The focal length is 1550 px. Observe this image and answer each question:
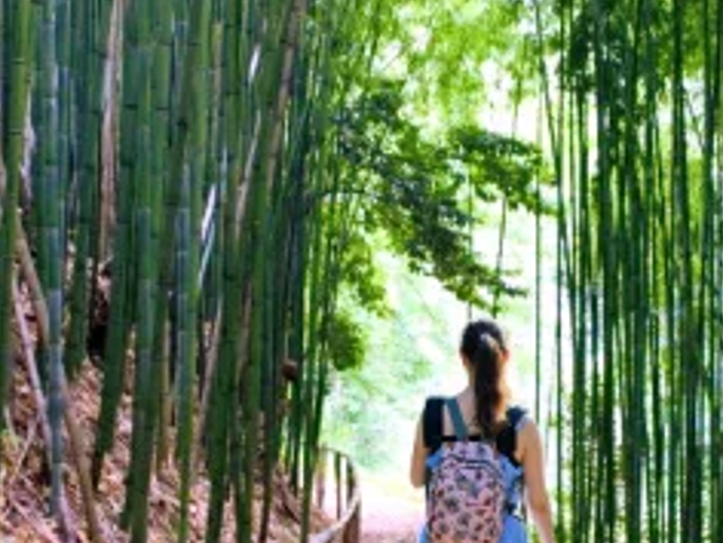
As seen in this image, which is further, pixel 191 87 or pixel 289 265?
pixel 289 265

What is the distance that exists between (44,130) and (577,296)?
3664 mm

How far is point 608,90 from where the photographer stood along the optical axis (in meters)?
5.29

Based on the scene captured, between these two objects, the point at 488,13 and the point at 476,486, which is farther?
the point at 488,13

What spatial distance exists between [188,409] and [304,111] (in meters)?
2.03

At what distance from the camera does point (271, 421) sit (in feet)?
13.5

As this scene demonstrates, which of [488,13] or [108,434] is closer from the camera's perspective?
[108,434]

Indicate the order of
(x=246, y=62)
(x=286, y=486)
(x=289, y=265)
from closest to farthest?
(x=246, y=62)
(x=289, y=265)
(x=286, y=486)

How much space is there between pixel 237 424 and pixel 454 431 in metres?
0.58

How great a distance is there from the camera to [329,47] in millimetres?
4932

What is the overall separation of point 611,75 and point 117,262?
260cm

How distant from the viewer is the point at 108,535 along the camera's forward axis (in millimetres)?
3079

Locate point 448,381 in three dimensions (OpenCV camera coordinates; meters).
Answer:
(1.28, 1.60, 22.71)

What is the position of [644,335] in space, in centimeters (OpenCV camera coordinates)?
(97, 22, 525)

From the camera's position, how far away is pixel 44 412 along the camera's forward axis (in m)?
2.70

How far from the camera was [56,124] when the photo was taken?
2553mm

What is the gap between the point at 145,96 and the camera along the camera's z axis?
8.41 ft

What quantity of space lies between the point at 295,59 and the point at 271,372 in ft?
3.22

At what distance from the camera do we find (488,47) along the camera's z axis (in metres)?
7.59

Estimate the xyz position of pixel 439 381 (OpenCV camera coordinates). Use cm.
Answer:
(112, 157, 2223)

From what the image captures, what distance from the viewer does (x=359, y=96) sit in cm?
725

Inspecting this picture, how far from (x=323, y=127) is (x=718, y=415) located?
64.4 inches

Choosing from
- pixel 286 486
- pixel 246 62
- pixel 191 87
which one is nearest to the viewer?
pixel 191 87
